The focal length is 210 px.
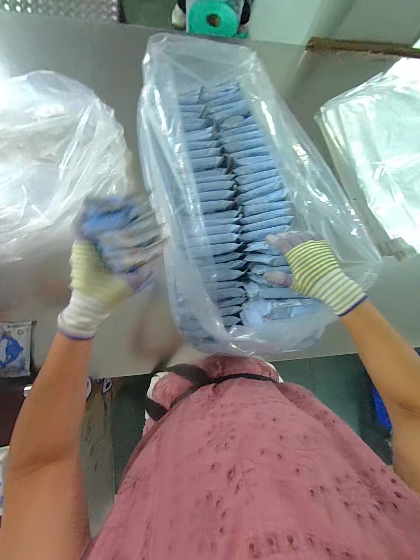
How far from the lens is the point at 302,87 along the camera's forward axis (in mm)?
906

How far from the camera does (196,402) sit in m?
0.33

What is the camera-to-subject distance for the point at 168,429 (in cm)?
27.1

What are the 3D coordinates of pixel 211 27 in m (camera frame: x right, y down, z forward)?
(0.005, -1.292, 1.092)

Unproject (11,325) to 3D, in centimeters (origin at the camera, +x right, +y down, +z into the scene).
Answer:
(-52.8, 12.1, 56.6)

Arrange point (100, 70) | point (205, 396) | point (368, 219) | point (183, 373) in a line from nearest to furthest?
1. point (205, 396)
2. point (183, 373)
3. point (368, 219)
4. point (100, 70)

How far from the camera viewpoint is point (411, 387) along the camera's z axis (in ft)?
0.96

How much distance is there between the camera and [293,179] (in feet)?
1.50

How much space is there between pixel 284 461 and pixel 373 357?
0.750ft

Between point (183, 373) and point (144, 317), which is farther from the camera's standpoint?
point (144, 317)

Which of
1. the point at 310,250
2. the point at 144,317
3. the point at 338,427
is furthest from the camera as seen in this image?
the point at 144,317

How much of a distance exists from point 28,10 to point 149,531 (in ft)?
5.31

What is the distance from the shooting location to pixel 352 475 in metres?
0.21

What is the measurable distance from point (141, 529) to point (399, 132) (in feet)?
3.87

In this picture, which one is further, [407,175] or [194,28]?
[194,28]

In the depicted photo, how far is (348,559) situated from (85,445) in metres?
0.62

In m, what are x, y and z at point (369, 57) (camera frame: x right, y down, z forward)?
(0.578, -0.806, 0.772)

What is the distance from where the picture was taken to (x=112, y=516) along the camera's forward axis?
19.5 centimetres

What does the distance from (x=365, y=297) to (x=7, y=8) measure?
161.1 cm

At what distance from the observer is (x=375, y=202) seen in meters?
0.72

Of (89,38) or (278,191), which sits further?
(89,38)

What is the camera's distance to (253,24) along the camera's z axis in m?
1.16

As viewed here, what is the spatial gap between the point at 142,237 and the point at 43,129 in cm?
65.0
